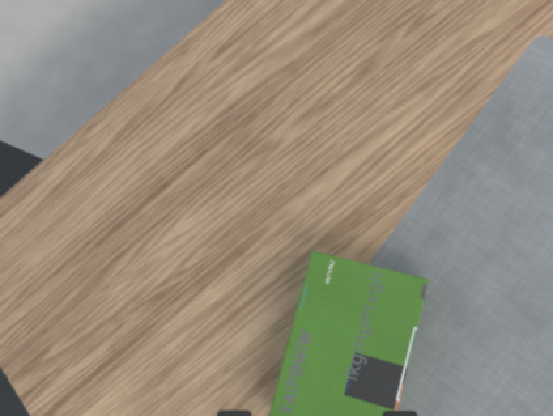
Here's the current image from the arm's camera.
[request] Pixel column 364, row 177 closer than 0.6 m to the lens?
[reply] Yes.
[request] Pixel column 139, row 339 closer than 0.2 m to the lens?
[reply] No.
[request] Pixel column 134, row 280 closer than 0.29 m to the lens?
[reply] No.
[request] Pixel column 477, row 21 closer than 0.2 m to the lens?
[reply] No.
